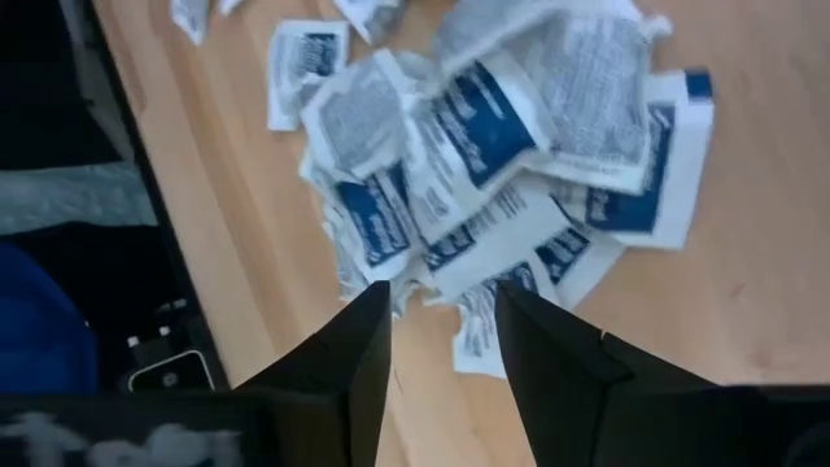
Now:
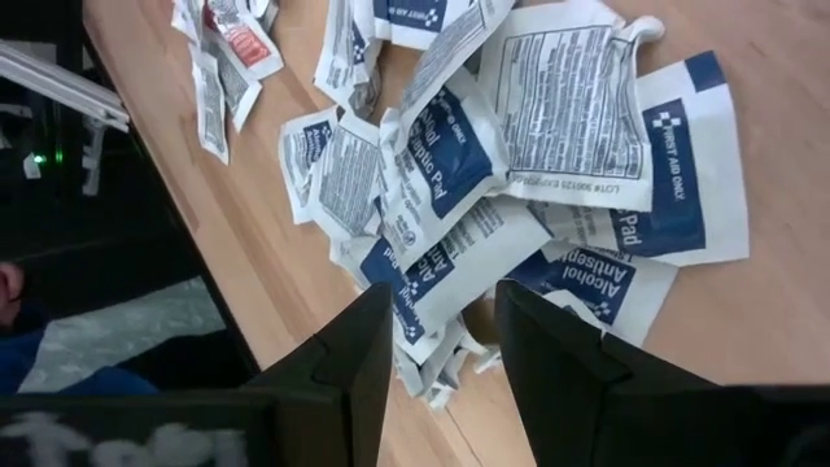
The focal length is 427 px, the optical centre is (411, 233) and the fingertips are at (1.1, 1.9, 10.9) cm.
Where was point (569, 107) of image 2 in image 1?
[592, 94]
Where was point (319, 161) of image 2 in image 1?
[331, 79]
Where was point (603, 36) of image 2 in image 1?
[624, 30]
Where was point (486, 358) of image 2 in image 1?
[437, 295]
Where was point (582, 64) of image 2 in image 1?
[606, 53]
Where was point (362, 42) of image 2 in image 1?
out of view
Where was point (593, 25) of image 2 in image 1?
[617, 17]
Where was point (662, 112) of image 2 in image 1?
[659, 113]
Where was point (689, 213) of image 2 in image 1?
[651, 203]
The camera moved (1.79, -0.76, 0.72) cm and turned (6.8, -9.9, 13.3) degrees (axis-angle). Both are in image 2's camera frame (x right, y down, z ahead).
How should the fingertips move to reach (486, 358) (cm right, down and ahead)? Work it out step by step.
Same point in image 1: (437, 295)
Lens distortion: small
With the camera's turn undone = (437, 295) rotated by (-6.8, 9.9, -13.3) degrees = (534, 333)
Shift in x = 534 - 486 = 48 px
Pixels from centre = 534 - 411 = 123 px
Depth = (focal length * move right - pixels from centre * move ahead) / shift = (427 * 1.79 - 123 * 0.72) / 48 = (764.33 - 88.56) / 48 = 675.77 / 48 = 14.1 cm
Right of the camera = (x - centre x) * depth / focal length = (486 - 411) * 14.1 / 427 = 2.5 cm
Down from the camera = (y - centre y) * depth / focal length = (358 - 233) * 14.1 / 427 = 4.1 cm
Offset = (right, down, depth) - fingertips = (2.5, 4.1, 14.1) - (1.1, 1.9, 10.9) = (1.4, 2.2, 3.2) cm
If I closed now, would that point be between the fingertips? no
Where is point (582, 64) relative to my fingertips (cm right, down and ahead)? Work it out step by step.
Same point in image 1: (606, 53)
Lens distortion: small
With the camera's turn undone = (606, 53) rotated by (-6.8, 9.9, -13.3) degrees = (645, 47)
Shift in x = 645 - 582 = 63 px
Pixels from centre = 645 - 411 = 234 px
Depth = (focal length * move right - pixels from centre * move ahead) / shift = (427 * 1.79 - 234 * 0.72) / 63 = (764.33 - 168.48) / 63 = 595.85 / 63 = 9.5 cm
Right of the camera = (x - centre x) * depth / focal length = (582 - 411) * 9.5 / 427 = 3.8 cm
Down from the camera = (y - centre y) * depth / focal length = (64 - 233) * 9.5 / 427 = -3.8 cm
Offset = (right, down, depth) - fingertips = (3.8, -3.8, 9.5) - (1.1, 1.9, 10.9) = (2.7, -5.7, -1.4) cm
If I closed now, would that point be between the fingertips? no
